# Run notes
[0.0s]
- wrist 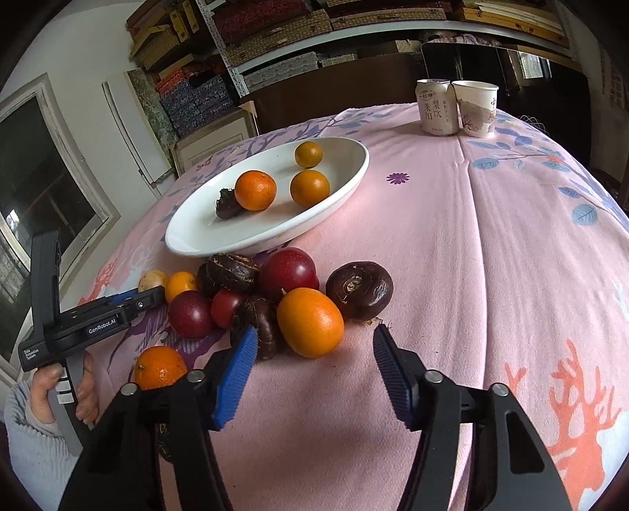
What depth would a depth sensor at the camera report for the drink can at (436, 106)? Approximately 262 mm.
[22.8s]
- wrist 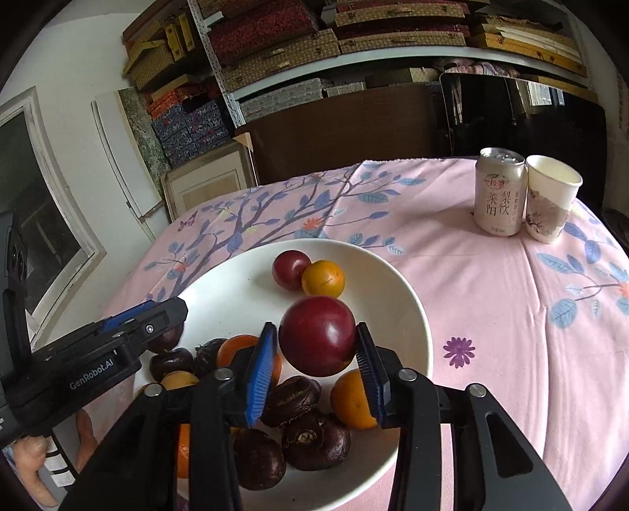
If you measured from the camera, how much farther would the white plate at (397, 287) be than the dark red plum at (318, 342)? Approximately 76 mm.
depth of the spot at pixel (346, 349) Approximately 105 mm.
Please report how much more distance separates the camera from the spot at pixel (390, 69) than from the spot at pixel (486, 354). Approximately 613 mm.
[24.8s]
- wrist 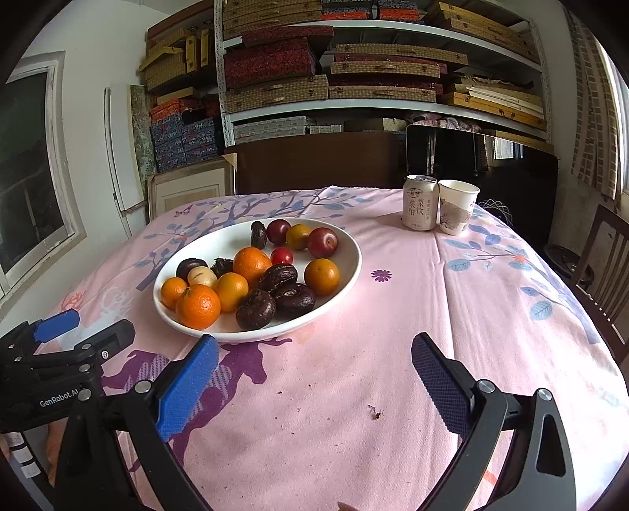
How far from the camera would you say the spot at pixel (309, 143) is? Approximately 1068 mm.
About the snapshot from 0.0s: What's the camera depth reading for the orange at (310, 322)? Approximately 121 mm.
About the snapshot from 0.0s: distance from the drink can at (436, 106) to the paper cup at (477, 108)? Approximately 64 mm.
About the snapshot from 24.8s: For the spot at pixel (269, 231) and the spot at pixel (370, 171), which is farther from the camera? The spot at pixel (370, 171).
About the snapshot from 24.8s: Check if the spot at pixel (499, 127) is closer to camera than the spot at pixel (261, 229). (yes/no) No.
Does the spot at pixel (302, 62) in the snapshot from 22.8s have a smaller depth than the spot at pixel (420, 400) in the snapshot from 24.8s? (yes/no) No.
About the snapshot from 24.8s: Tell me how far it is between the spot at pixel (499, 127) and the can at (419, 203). Approximately 1143 mm.
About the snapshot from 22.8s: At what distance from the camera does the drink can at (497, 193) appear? Approximately 188 mm.
